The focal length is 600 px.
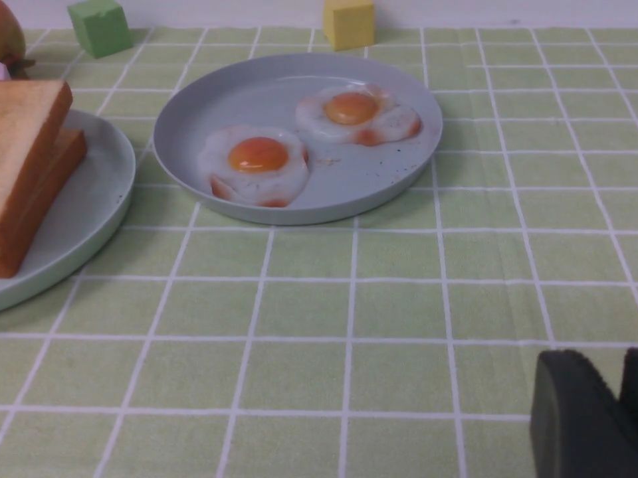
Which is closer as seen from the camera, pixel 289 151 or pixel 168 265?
pixel 168 265

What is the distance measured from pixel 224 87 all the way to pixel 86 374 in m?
0.245

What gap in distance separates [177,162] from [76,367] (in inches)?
5.95

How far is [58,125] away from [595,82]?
0.374 m

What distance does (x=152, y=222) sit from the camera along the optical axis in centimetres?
35.8

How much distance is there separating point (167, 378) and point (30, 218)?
0.437 feet

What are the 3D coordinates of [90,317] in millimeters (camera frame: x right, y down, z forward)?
(-113, 39, 308)

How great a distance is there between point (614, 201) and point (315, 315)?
0.192 meters

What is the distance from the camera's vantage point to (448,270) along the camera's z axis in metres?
0.313

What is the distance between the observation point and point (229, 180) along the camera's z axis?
1.213ft

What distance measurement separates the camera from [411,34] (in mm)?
525

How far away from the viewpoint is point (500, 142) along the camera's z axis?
399 mm

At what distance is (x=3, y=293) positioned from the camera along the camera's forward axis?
0.979 feet

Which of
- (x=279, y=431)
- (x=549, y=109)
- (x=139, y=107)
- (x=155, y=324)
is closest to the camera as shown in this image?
(x=279, y=431)

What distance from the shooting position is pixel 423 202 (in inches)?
14.04

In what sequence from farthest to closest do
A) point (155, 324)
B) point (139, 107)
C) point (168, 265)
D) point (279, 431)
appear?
point (139, 107), point (168, 265), point (155, 324), point (279, 431)

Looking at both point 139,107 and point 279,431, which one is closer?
point 279,431

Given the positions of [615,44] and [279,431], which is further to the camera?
[615,44]

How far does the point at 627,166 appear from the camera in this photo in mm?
370

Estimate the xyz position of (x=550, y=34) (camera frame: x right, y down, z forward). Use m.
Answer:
(0.199, -0.176, 0.513)

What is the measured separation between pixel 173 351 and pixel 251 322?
3.8 centimetres

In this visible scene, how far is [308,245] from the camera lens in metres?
0.336

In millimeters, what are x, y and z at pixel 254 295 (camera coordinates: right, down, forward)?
(-33, 29, 311)
